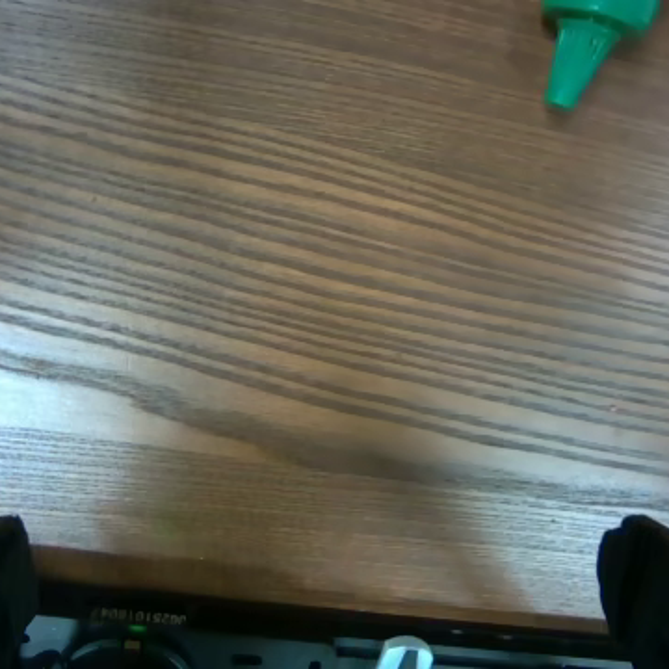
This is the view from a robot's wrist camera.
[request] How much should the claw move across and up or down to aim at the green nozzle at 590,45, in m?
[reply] Right 0.100 m and up 0.071 m
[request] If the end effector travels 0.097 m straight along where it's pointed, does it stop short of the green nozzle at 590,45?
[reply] Yes
